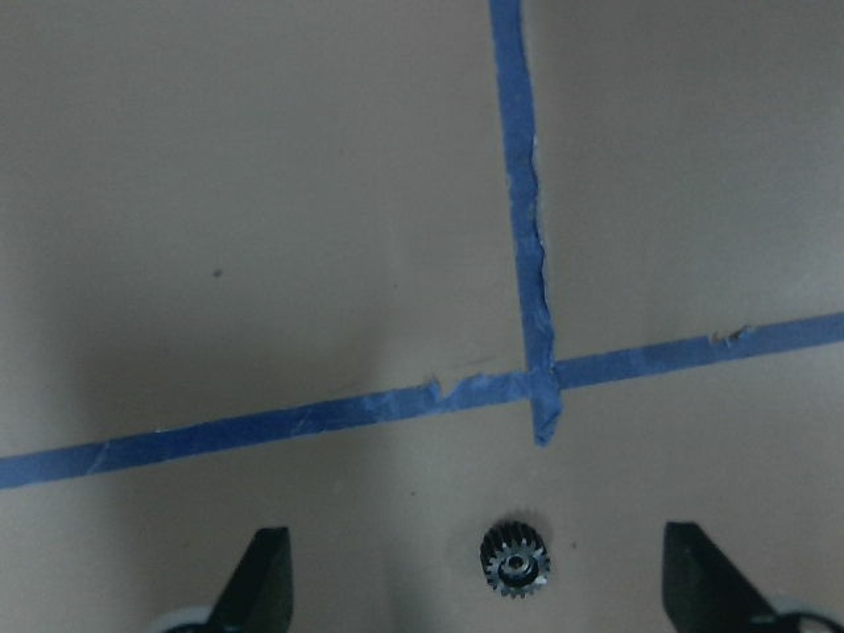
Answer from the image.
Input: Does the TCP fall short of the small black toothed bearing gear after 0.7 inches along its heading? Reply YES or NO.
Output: YES
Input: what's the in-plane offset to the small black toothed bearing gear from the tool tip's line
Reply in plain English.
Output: The offset is 0.7 inches to the right and 1.0 inches down.
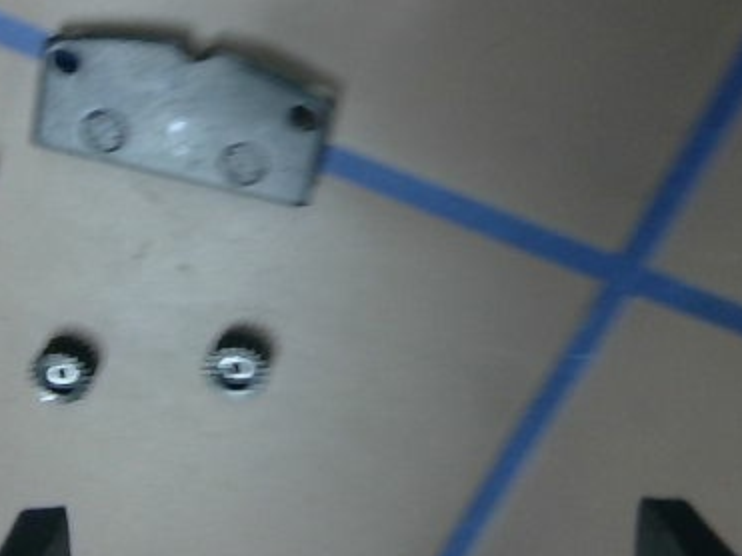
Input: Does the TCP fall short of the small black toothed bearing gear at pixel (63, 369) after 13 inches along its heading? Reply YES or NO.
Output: NO
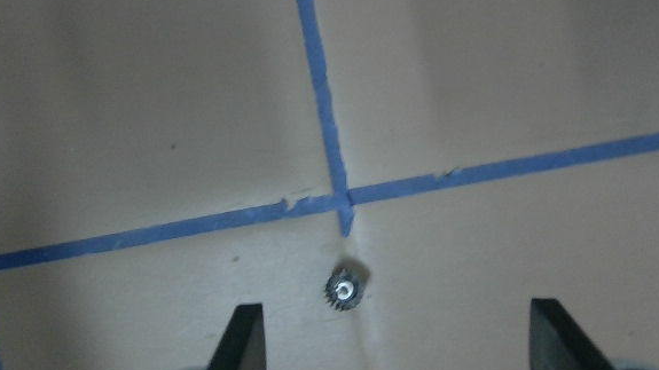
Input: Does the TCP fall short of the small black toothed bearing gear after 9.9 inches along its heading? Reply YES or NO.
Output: NO
